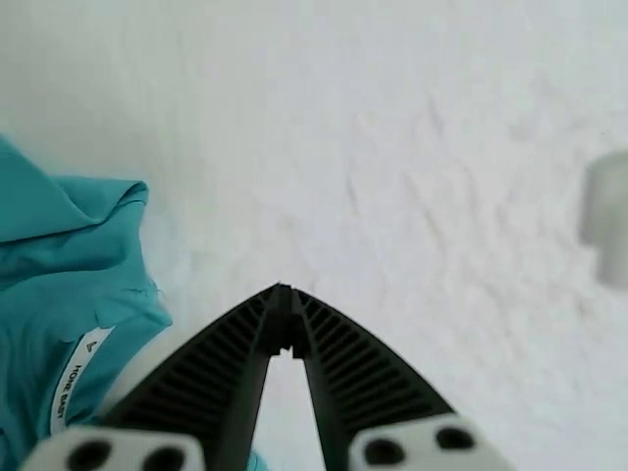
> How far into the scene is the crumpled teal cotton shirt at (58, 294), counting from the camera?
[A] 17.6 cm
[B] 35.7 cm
[A]
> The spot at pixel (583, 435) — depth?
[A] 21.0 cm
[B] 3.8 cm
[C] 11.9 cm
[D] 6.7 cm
[A]
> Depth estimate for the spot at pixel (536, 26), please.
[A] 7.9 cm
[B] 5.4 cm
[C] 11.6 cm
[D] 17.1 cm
[D]
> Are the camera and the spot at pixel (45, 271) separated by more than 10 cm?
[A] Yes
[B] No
[A]
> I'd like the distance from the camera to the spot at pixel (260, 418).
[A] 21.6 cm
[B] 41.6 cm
[A]
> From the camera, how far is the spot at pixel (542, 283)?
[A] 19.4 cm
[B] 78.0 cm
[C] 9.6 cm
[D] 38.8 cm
[A]
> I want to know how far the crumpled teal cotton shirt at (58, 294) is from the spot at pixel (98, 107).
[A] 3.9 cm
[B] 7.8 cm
[B]
